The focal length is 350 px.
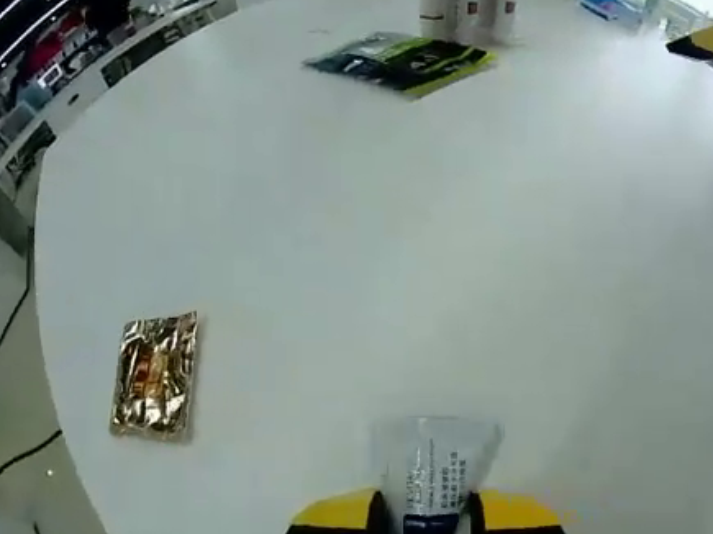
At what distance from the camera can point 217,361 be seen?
0.498ft

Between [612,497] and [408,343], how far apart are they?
0.11 m

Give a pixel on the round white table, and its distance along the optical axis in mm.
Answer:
(423, 231), 172 mm

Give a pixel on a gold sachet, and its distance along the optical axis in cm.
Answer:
(156,375), 15.3 cm

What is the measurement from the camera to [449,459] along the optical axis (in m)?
0.10

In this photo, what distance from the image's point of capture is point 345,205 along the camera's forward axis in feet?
0.62

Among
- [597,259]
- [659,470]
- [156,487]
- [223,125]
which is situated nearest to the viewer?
[659,470]

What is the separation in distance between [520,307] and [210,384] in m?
0.15

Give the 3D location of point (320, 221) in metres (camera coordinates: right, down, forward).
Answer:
(-0.020, -0.025, 0.187)

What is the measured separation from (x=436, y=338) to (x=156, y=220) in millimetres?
211

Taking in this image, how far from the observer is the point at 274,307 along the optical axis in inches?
6.37

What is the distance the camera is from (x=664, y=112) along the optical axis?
23.7 centimetres

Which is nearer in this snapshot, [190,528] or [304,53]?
[190,528]

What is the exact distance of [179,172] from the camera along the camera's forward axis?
25.0 centimetres

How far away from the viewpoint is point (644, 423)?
3.90 inches

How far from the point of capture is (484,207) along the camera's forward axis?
176 mm

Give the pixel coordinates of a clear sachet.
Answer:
[435,474]

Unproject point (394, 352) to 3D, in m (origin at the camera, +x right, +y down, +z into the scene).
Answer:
(0.015, 0.035, 0.139)

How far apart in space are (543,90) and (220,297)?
298 millimetres

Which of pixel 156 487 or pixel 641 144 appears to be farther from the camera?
pixel 641 144
